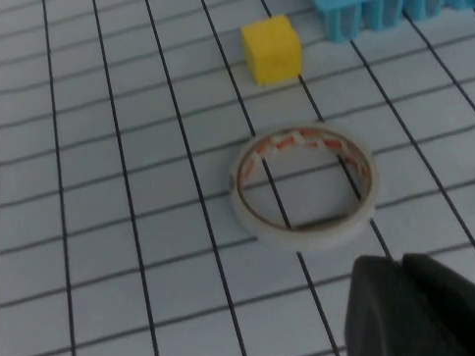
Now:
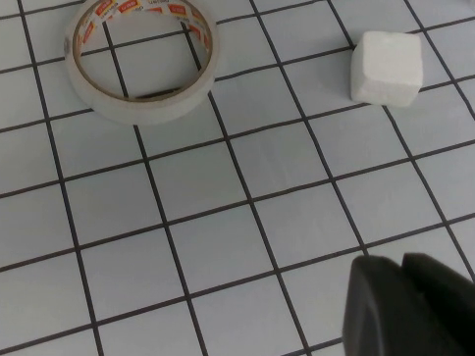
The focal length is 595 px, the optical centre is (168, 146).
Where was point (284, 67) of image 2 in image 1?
[447, 192]
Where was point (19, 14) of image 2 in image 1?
[187, 156]
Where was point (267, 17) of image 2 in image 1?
[424, 145]
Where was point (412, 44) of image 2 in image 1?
out of view
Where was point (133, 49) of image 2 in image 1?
[292, 181]
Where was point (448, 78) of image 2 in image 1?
out of view
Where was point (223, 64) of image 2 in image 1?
[383, 192]
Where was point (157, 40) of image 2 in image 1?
[314, 172]
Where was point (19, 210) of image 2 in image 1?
[193, 335]
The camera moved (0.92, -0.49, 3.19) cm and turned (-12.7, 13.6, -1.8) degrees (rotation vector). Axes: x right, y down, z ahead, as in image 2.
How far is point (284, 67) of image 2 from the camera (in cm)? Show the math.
Same point in image 1: (447, 192)
Lens distortion: small
With the camera's turn undone = (447, 192) rotated by (12.7, -13.6, 1.8) degrees = (291, 66)
Disparity in x = 291 − 284 = 7 px, too small to triangulate
Depth ≈ 38.3 cm
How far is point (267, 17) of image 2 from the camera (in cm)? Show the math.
Same point in image 1: (424, 145)
Lens distortion: small
With the camera's turn undone = (424, 145) rotated by (12.7, -13.6, 1.8) degrees = (275, 21)
Disparity in x = 275 − 267 = 8 px, too small to triangulate
Depth ≈ 40.1 cm
